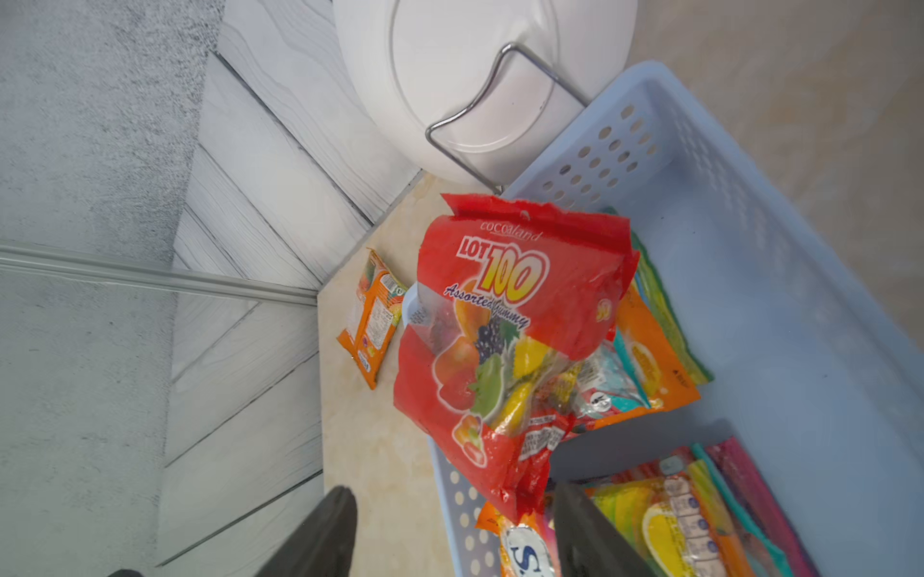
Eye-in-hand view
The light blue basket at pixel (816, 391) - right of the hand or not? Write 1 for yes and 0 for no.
1
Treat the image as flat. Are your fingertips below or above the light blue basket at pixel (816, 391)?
below
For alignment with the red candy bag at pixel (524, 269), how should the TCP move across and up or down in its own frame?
3.4 cm right, then 2.9 cm up
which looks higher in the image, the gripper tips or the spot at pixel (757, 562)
the gripper tips
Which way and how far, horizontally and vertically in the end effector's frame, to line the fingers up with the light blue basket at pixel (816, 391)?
18.7 cm right, then 2.3 cm down
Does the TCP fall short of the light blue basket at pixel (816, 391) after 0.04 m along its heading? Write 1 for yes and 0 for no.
1
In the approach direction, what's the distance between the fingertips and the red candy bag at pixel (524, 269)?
about 9.6 cm
